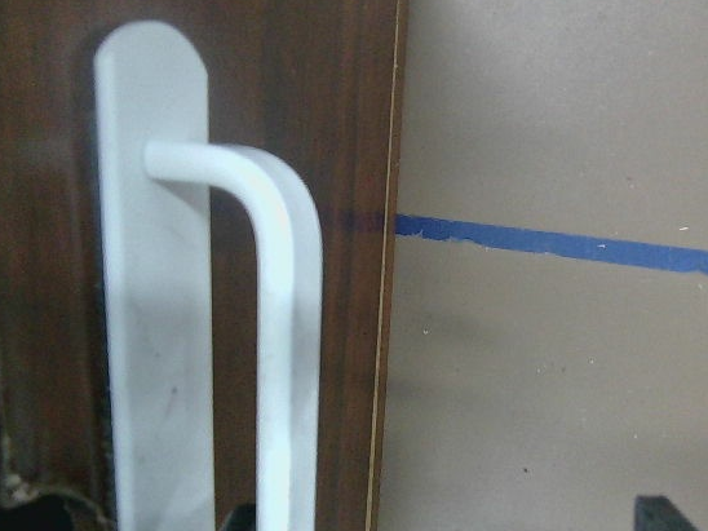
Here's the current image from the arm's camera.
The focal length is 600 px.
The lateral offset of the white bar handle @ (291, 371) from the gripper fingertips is 32 mm left.
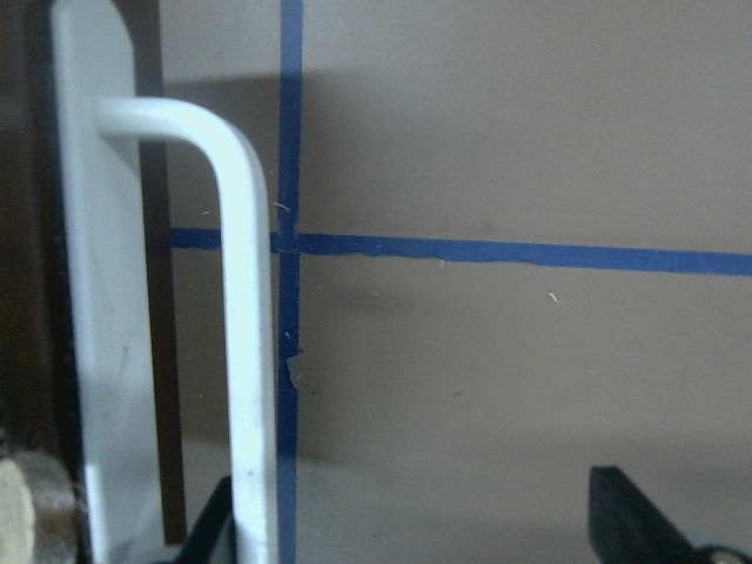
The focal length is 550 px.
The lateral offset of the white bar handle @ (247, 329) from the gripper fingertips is 43 mm left.
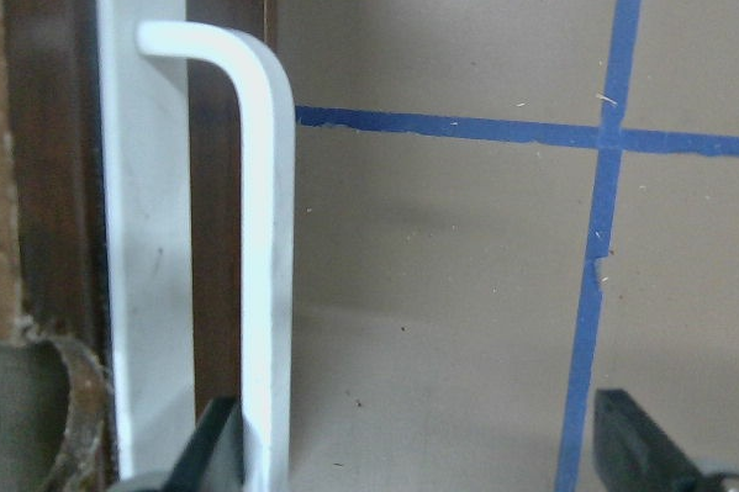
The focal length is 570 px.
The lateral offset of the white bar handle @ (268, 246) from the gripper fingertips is 36 mm left.
